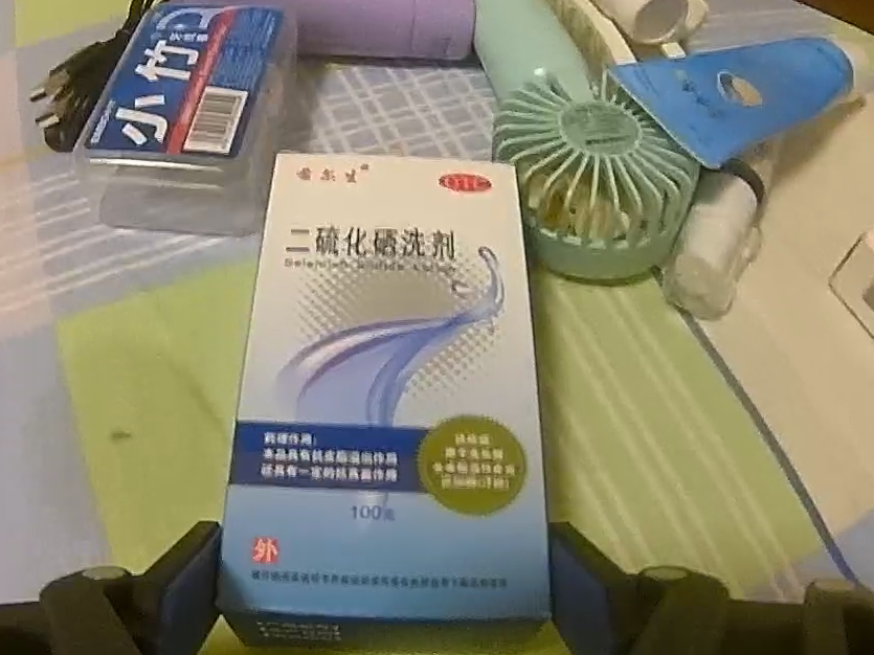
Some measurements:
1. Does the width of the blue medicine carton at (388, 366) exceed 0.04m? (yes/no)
Yes
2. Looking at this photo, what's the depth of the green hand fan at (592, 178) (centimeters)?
20.8cm
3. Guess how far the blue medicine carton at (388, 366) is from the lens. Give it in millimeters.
160mm
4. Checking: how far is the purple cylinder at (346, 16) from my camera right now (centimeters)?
25.9cm
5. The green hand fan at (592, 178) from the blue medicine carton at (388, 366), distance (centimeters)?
9.0cm
